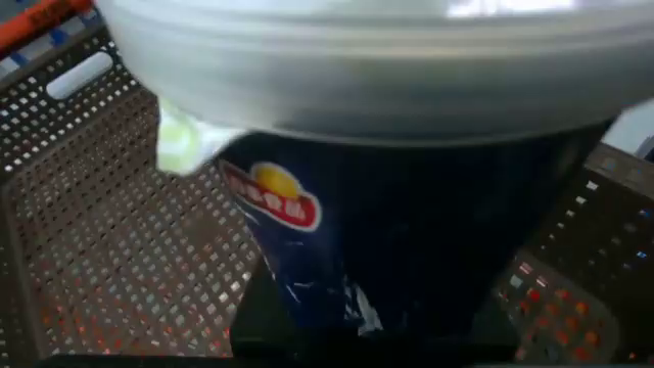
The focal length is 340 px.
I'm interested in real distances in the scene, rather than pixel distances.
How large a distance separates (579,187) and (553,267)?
0.197ft

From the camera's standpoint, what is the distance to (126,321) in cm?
25.6

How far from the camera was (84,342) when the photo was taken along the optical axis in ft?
0.833

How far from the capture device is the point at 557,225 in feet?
0.620

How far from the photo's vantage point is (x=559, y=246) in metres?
0.194

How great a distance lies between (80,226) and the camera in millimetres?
307

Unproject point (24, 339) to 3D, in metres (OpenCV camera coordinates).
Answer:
(-0.220, 0.109, 0.244)

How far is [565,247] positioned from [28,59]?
18.39 inches

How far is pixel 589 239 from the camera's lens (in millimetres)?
179

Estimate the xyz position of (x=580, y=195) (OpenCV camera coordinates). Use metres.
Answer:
(0.128, 0.004, 0.171)

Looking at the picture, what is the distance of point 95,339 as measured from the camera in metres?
0.254

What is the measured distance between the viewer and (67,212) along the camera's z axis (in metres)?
0.318

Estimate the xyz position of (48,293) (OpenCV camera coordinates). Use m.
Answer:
(-0.235, 0.088, 0.282)

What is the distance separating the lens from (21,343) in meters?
0.240
